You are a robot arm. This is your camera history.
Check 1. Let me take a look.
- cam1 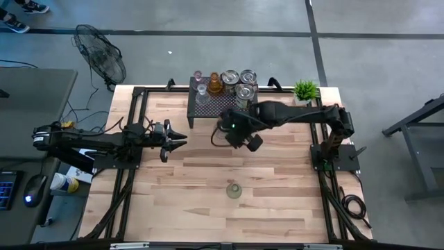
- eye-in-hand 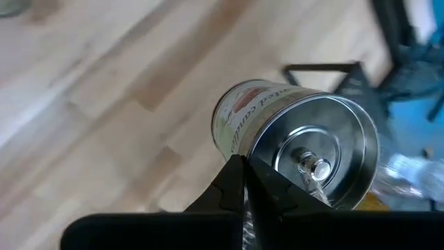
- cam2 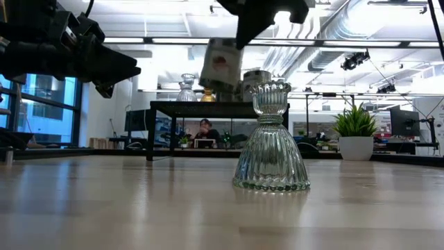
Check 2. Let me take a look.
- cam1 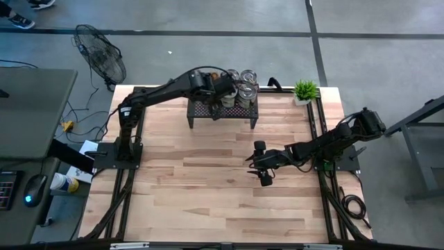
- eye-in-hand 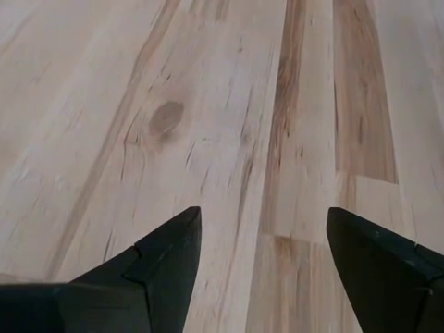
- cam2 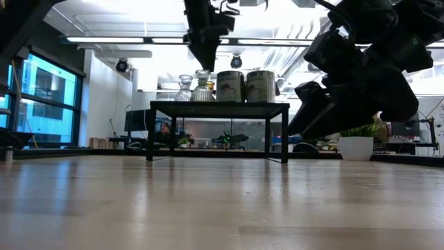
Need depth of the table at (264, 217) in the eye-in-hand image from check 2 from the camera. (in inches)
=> 6.5
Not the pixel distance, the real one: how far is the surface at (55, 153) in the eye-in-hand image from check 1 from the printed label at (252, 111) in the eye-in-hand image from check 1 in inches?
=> 10.1
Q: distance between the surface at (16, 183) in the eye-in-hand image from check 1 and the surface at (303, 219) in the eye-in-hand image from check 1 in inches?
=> 12.7
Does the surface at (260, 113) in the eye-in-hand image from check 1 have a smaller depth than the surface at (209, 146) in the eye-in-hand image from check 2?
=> yep
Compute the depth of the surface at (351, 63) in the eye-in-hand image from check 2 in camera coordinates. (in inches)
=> 9.5
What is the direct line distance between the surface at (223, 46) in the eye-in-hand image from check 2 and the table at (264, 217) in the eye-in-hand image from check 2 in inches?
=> 5.5
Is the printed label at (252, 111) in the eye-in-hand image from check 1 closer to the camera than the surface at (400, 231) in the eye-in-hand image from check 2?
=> yep
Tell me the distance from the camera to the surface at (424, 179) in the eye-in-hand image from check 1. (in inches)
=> 8.5
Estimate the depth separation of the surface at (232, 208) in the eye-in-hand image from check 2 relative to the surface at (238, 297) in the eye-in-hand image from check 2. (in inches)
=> 0.9
